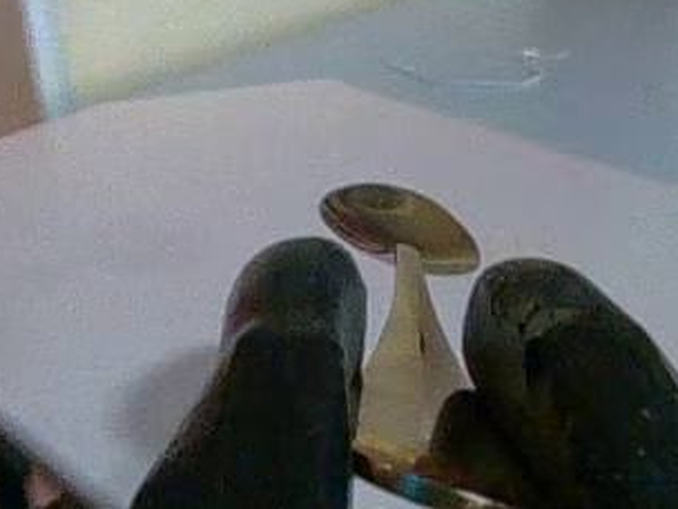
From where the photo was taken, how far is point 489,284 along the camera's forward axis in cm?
9.1

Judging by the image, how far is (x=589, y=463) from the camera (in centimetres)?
6.6

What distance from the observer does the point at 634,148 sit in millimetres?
470

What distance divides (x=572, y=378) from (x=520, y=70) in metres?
0.524

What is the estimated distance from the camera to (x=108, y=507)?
0.264 m

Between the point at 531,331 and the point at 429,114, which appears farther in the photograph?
the point at 429,114

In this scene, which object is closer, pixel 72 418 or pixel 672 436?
pixel 672 436

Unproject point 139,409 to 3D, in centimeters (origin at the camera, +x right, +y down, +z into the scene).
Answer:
(-6.6, 5.1, 29.9)

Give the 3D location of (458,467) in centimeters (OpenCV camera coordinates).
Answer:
(1.0, 1.8, 7.9)

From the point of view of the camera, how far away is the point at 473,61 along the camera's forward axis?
0.589 m

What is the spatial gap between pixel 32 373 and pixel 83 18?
0.270 m

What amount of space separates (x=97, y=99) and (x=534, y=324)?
1.642 ft

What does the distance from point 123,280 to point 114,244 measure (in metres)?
0.030

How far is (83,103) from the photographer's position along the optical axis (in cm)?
53.5

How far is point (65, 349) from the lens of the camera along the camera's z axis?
32.7cm

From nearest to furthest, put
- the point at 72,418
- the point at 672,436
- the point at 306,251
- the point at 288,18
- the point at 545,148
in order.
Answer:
the point at 672,436
the point at 306,251
the point at 72,418
the point at 545,148
the point at 288,18

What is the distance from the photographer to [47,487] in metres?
0.280

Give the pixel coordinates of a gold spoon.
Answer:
(402, 248)
